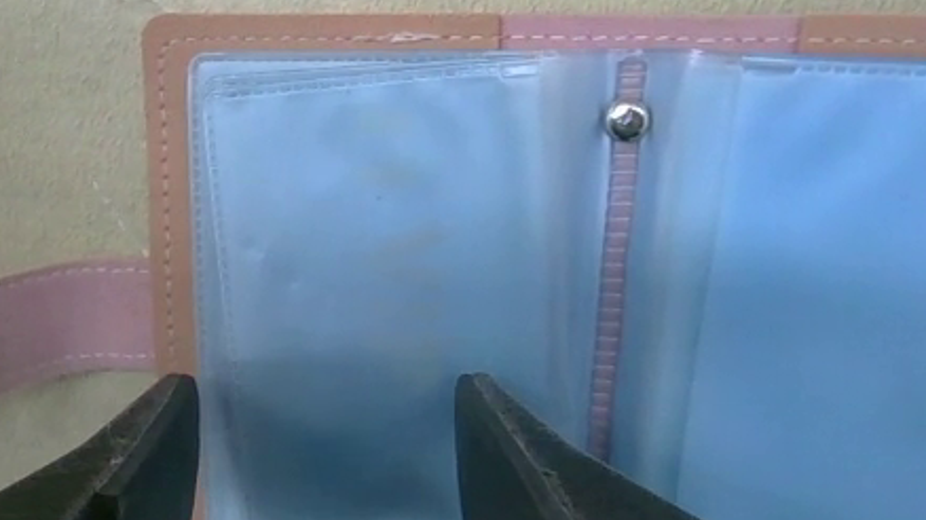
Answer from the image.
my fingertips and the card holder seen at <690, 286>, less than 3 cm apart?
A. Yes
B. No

B

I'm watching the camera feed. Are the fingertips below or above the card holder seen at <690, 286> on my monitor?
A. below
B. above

A

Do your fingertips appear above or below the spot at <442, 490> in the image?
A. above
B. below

A

